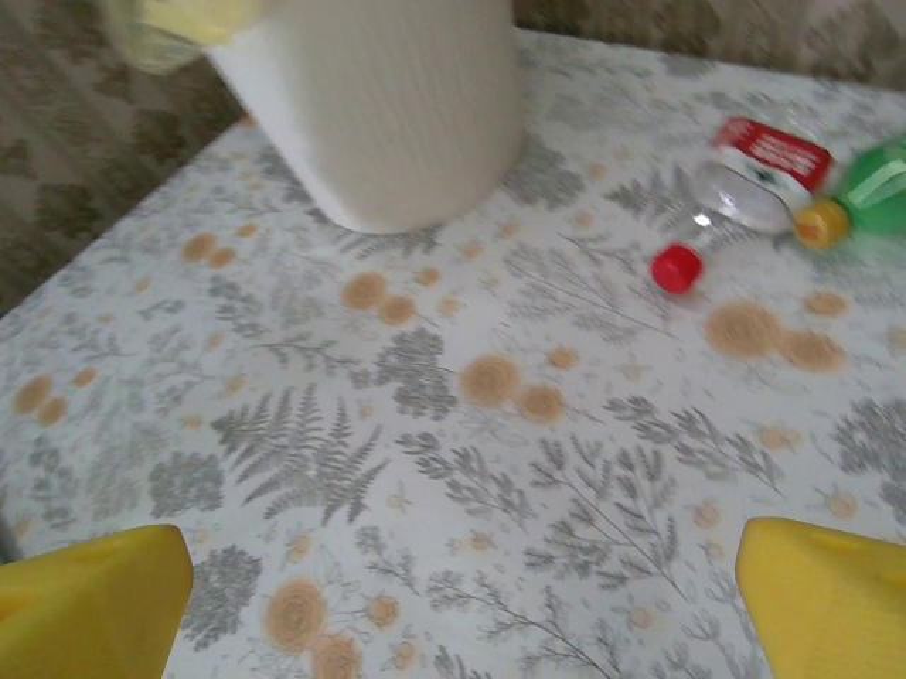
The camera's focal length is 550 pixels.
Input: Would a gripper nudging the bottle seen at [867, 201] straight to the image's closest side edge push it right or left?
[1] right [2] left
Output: 1
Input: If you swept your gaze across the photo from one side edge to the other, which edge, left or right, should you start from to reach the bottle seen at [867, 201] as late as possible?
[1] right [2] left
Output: 2
